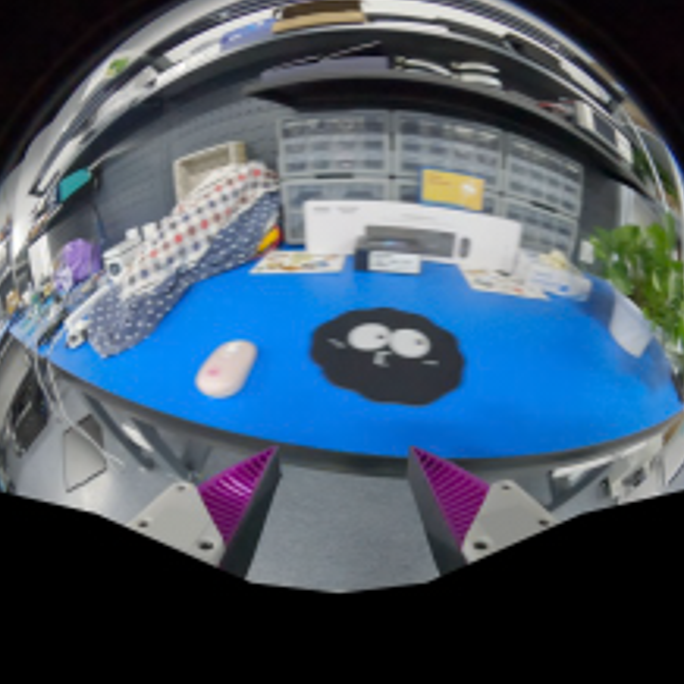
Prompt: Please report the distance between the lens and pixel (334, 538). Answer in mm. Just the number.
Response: 816

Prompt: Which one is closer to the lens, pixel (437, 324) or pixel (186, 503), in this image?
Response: pixel (186, 503)

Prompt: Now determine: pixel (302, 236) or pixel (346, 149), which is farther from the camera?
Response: pixel (302, 236)

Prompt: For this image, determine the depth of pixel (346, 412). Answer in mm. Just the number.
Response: 291

